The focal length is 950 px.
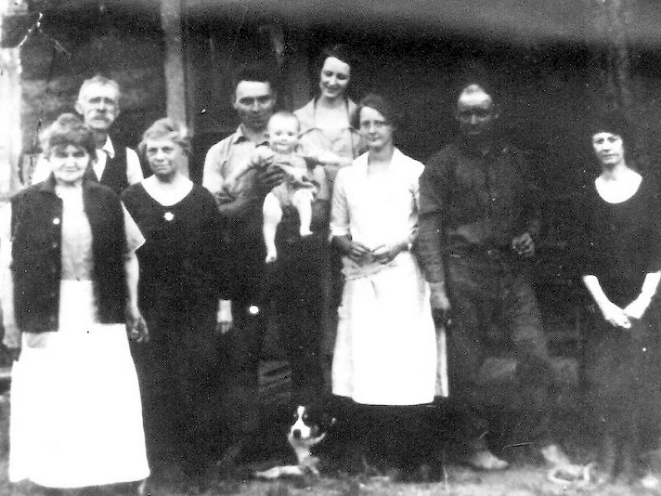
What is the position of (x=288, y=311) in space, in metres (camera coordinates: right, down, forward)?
(-0.21, 0.31, 4.62)

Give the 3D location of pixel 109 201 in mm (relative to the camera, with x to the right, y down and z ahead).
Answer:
(-1024, -217, 4391)

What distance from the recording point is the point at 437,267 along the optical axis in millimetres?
4488

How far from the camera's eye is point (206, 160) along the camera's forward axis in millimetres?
4587

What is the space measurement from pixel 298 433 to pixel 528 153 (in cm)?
176

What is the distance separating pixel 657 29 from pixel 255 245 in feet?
7.49

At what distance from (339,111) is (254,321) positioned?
1099 mm

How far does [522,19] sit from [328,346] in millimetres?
1884

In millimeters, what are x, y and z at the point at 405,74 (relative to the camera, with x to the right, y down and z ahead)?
(367, -850, 4654)

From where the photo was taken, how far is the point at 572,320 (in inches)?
184

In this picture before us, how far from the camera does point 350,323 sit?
454 centimetres

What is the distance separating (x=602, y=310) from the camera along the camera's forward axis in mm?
4580

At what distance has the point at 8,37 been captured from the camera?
14.8 feet

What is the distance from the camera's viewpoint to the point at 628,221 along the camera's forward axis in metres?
4.58

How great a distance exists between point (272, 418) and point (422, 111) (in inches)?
65.2

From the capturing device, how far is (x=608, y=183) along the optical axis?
459 centimetres

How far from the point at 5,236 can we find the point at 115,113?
2.51 ft

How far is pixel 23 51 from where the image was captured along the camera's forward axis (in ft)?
14.9
